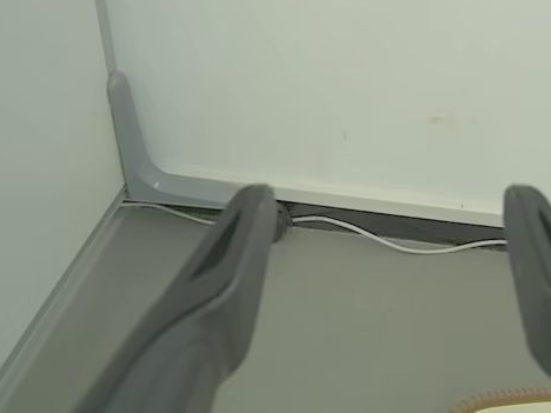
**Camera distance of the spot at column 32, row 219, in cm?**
57.4

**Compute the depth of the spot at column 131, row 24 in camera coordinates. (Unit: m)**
0.661

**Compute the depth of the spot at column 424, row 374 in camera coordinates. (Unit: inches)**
24.1

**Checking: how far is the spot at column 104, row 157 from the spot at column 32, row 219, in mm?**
143

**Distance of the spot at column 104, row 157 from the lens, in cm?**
69.5

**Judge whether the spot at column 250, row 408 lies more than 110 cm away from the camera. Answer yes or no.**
No.

